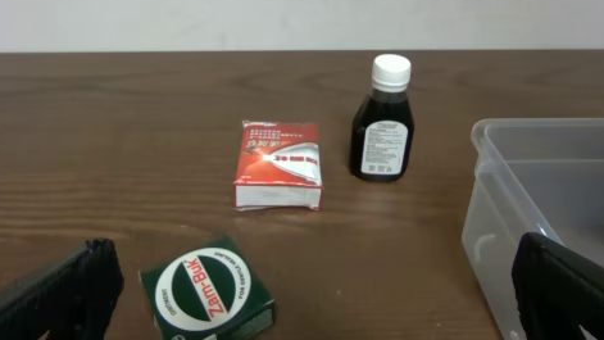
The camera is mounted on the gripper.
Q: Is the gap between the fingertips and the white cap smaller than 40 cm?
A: yes
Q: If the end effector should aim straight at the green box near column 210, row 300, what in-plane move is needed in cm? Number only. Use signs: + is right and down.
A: (-5.5, 13.2)
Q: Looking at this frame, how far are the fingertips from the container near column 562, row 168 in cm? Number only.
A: 26.1
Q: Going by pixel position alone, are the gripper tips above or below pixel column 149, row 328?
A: above
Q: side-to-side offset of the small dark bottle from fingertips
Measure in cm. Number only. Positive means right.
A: 6.2
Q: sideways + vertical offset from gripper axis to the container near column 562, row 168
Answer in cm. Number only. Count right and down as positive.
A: (17.7, 9.1)
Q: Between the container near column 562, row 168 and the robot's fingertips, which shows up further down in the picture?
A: the robot's fingertips
